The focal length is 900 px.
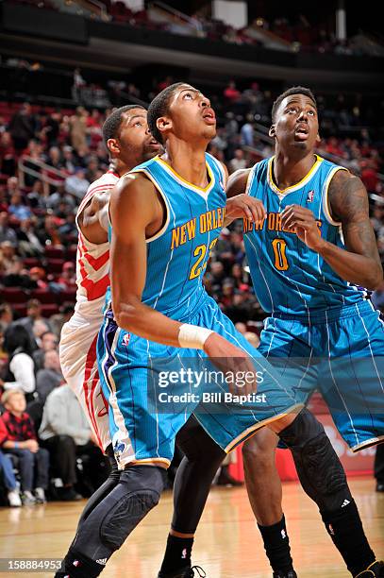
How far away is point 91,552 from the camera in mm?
3297

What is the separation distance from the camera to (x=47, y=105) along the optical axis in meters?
22.0

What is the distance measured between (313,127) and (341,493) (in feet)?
5.74

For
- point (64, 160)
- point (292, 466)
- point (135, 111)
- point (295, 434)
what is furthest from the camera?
point (64, 160)

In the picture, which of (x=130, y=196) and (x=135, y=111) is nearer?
(x=130, y=196)

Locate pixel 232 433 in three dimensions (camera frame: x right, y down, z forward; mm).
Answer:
(170, 606, 3783)

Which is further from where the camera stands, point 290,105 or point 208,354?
point 290,105

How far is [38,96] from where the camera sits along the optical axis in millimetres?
21969

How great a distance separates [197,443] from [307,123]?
1.63m

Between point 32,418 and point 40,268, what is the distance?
16.6 feet

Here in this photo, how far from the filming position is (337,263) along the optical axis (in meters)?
3.86

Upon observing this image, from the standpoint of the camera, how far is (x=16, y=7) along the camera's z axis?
2192cm

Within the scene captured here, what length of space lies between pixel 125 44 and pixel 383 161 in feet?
25.6

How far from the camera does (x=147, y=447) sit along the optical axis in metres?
3.41

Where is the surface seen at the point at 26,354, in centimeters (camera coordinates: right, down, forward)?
(-186, 74, 1018)

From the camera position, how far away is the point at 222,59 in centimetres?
2606

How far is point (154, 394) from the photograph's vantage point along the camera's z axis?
3496mm

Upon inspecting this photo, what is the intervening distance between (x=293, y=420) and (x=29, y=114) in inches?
641

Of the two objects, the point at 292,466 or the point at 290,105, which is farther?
the point at 292,466

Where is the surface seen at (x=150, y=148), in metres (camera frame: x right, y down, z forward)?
(-0.21, -0.70, 4.53)

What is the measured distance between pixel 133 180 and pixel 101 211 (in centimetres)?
52

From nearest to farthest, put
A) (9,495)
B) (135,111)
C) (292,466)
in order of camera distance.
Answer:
(135,111), (9,495), (292,466)

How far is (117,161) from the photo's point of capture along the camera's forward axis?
15.1 ft
